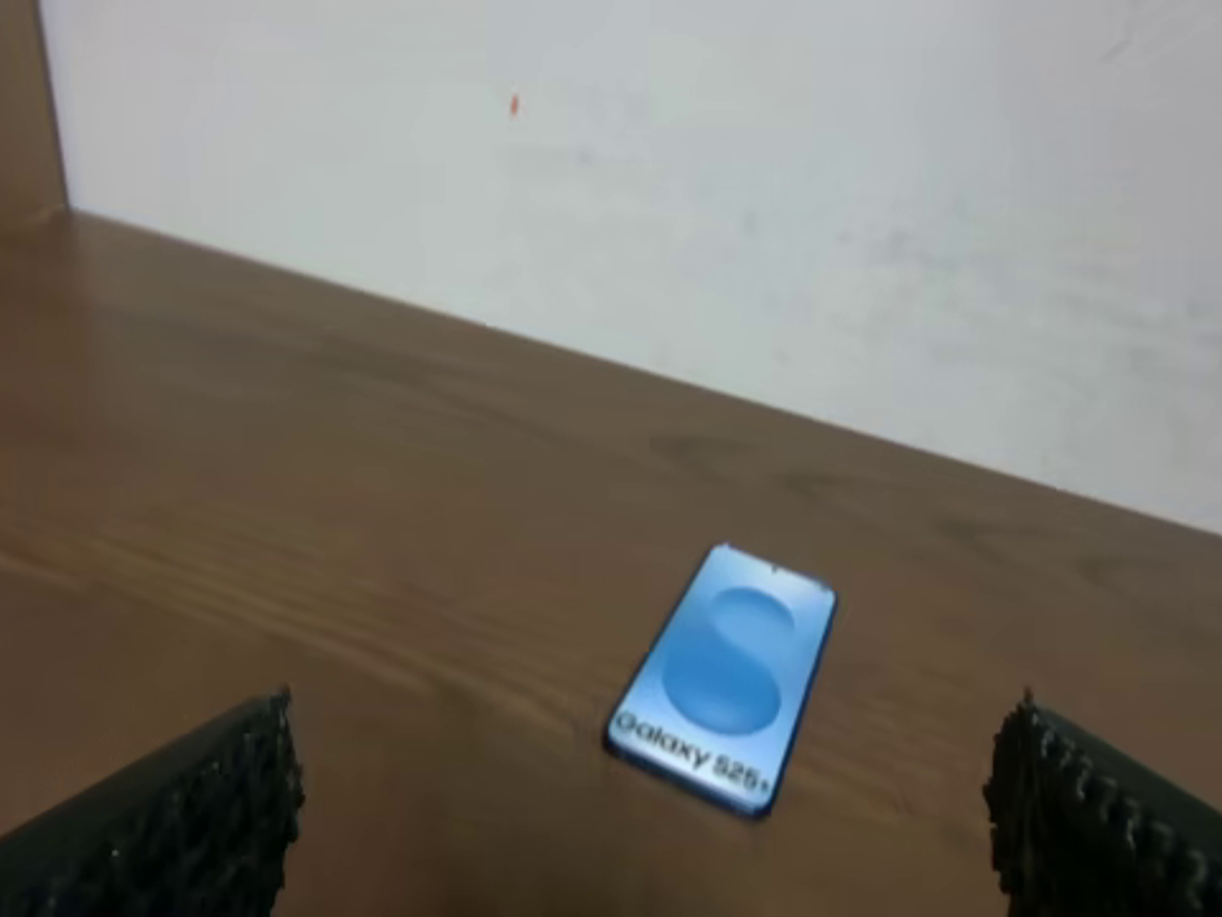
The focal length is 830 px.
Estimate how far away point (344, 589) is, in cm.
38.5
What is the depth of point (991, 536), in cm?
55.4
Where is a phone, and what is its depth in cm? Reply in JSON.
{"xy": [709, 711], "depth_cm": 36.3}
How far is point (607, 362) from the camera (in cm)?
64.2
